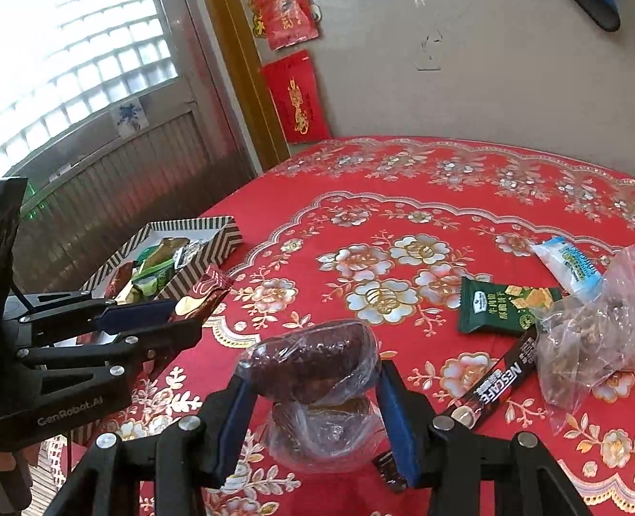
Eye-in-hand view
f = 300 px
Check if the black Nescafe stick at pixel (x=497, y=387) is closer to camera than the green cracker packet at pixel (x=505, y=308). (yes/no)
Yes.
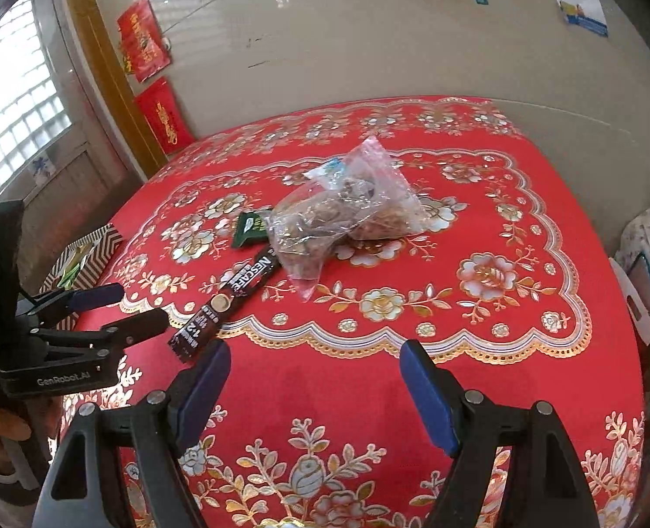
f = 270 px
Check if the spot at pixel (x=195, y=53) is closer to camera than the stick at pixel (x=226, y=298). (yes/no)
No.
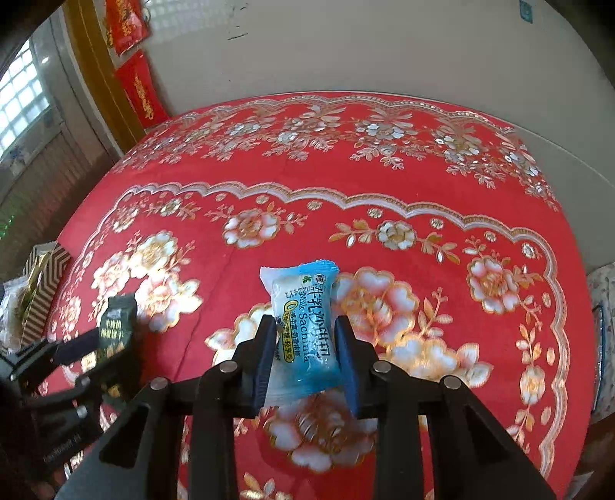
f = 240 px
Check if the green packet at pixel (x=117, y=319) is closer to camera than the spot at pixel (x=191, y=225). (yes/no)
Yes.
